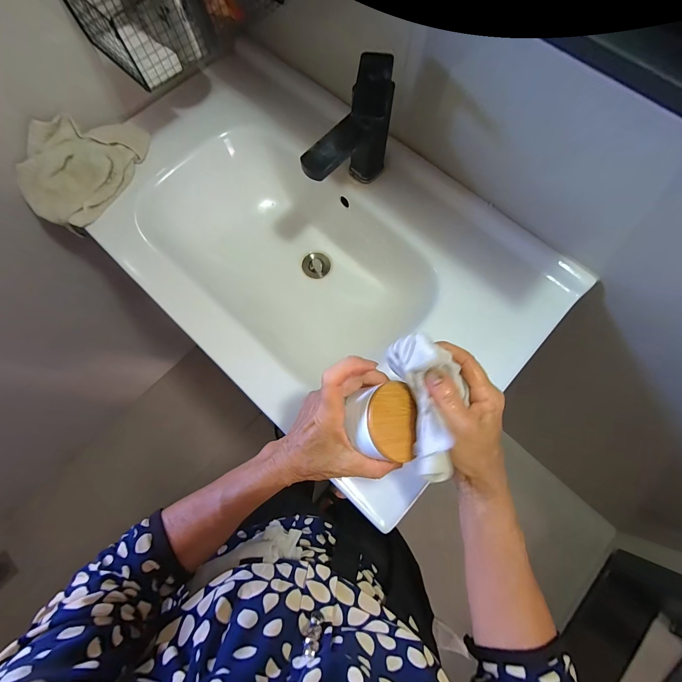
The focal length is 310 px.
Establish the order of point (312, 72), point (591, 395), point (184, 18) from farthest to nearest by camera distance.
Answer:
point (591, 395)
point (312, 72)
point (184, 18)

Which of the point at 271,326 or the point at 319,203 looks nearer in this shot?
the point at 271,326

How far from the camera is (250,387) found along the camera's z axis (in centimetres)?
45.0

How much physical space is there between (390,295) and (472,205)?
0.634ft

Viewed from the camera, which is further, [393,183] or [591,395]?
[591,395]

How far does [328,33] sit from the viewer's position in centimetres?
58.0

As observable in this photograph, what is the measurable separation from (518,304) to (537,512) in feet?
3.807

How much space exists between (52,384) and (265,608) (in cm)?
121.4

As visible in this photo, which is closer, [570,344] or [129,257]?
[129,257]

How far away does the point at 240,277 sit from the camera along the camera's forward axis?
1.856 feet

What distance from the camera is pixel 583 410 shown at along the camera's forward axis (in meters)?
1.173

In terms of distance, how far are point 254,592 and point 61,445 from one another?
1.336 meters

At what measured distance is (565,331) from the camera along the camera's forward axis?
4.030ft

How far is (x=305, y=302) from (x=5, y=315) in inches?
33.82

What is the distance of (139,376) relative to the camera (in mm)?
1235

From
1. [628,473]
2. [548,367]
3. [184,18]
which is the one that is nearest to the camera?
[184,18]

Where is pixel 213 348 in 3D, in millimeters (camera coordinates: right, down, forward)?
(-188, 11, 463)

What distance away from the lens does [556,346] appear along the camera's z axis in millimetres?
1256

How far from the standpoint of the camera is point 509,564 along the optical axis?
0.256 metres

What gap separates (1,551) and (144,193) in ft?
4.813

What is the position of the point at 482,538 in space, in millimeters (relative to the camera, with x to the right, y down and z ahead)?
(121, 169, 270)

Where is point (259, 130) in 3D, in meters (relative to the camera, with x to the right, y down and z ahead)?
(-0.156, -0.404, 0.604)

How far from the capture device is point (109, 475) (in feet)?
4.256
